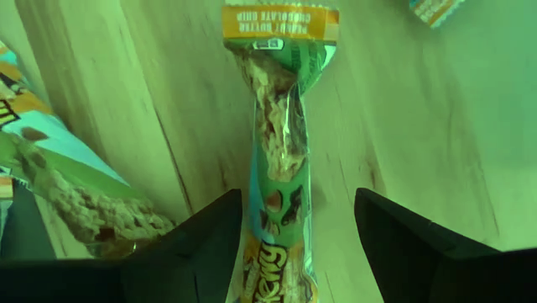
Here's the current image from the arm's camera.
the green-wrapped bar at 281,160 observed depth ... 9.2 centimeters.
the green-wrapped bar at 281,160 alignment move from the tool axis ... 0.8 centimeters to the left and 2.0 centimeters up.
